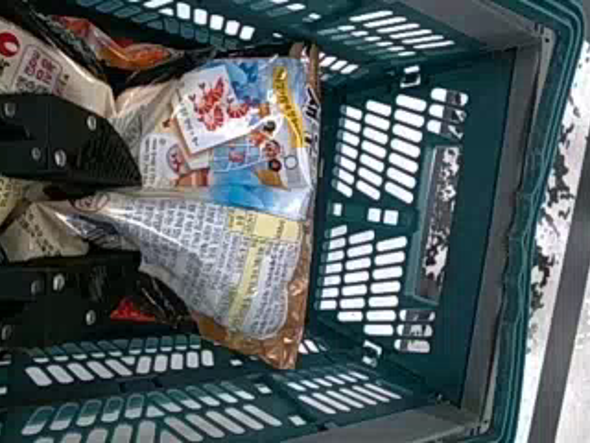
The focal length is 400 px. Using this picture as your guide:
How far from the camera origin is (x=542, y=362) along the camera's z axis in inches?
88.75

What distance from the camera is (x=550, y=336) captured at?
2.261 meters

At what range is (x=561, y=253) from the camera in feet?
7.270

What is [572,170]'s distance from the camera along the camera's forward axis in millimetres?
2171

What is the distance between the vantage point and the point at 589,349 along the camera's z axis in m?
2.565

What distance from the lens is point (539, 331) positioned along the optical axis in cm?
218.4

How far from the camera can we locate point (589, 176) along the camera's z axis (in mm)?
2283

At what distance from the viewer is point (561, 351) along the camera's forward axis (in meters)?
2.359

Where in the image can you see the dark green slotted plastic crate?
[483, 185]
